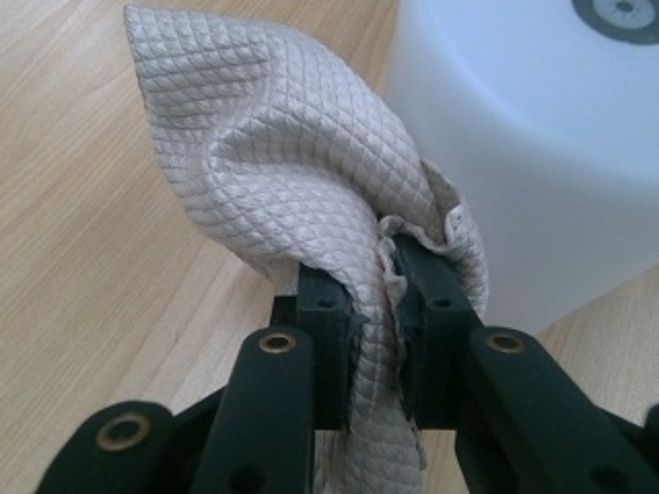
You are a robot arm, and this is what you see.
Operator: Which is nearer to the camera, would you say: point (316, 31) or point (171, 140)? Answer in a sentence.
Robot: Of point (171, 140) and point (316, 31), the one nearer the lens is point (171, 140).
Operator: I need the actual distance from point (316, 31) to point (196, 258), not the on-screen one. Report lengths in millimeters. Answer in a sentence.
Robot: distance from point (316, 31) to point (196, 258) is roughly 144 millimetres
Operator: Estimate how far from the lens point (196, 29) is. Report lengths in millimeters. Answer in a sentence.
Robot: From the lens, point (196, 29) is about 83 millimetres away.
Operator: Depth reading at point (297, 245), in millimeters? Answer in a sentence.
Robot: From the lens, point (297, 245) is about 89 millimetres away.
